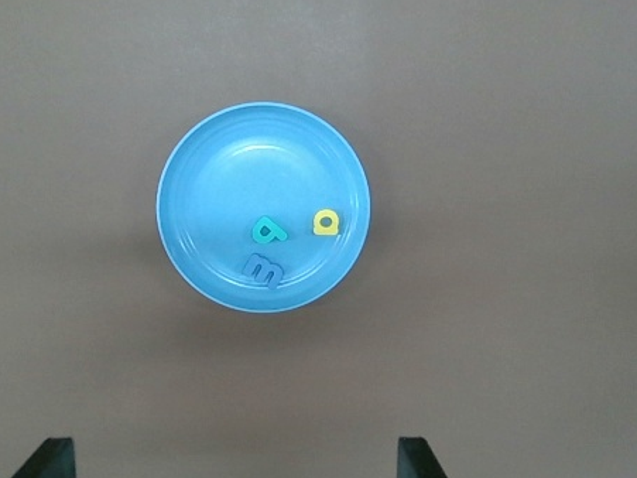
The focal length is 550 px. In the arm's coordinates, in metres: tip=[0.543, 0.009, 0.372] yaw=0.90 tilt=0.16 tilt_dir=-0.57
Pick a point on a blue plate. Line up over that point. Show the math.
Blue plate: pixel (263, 187)
Going straight down, the gripper lands at: (254, 210)
Error right in the picture ~ 0.008 m
Error up in the picture ~ 0.022 m
Picture right, in the arm's axes = (cos(yaw), sin(yaw)) = (cos(0.90), sin(0.90)) = (0.622, 0.783)
Picture up, in the arm's axes = (-sin(yaw), cos(yaw)) = (-0.783, 0.622)
Move = error right * picture right + error up * picture up = 0.008 * (0.622, 0.783) + 0.022 * (-0.783, 0.622) = (-0.012, 0.020) m
New position = tip + move = (0.543, 0.009) + (-0.012, 0.020) = (0.531, 0.029) m
Distance to move = sqrt((-0.012)**2 + 0.020**2) = 0.023 m
Lined up before moving (within 0.02 m)? 0.023 >= 0.02, so no
